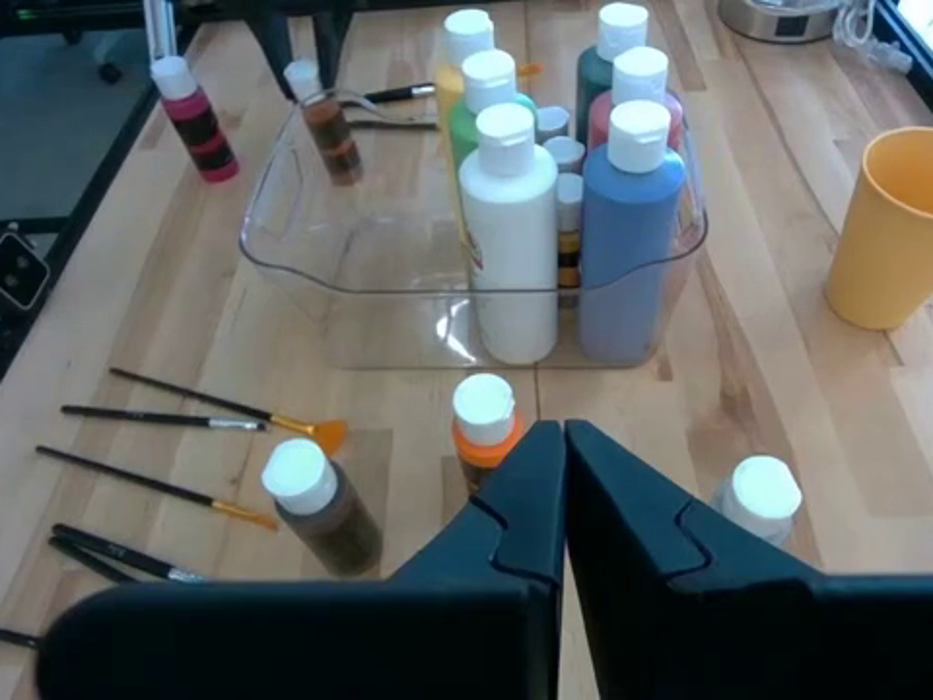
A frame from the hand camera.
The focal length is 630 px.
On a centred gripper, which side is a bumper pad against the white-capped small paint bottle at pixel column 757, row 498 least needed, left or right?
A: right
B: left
B
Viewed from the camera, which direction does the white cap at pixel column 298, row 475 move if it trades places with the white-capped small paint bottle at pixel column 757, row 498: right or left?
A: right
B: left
A
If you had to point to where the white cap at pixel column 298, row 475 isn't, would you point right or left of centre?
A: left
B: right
B
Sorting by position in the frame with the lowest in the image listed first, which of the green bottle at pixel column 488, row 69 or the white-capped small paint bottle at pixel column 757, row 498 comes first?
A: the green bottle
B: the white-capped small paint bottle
B
